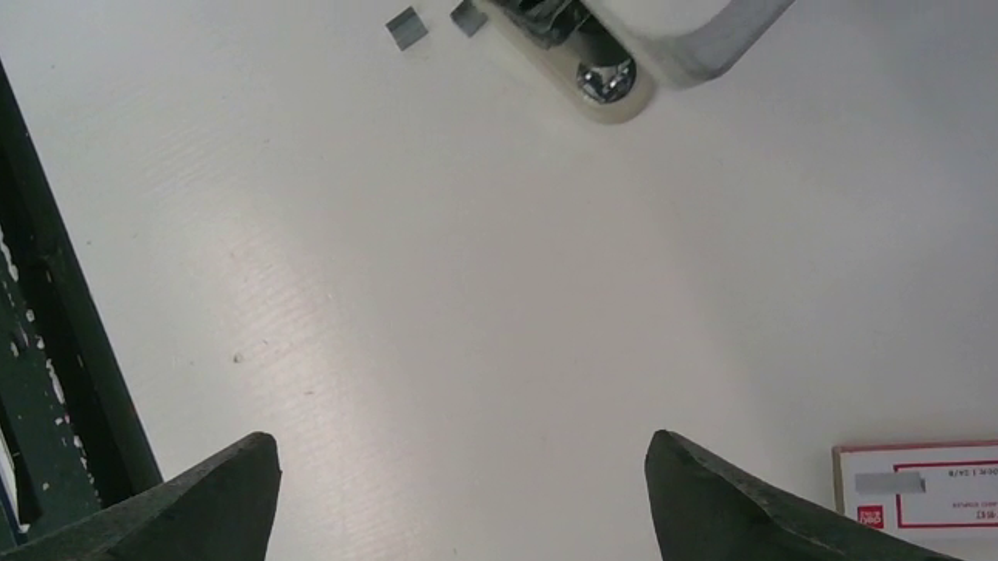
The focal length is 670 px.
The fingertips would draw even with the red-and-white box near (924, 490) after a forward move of 5 cm.
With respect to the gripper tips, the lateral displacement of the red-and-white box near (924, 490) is 19 cm to the right.
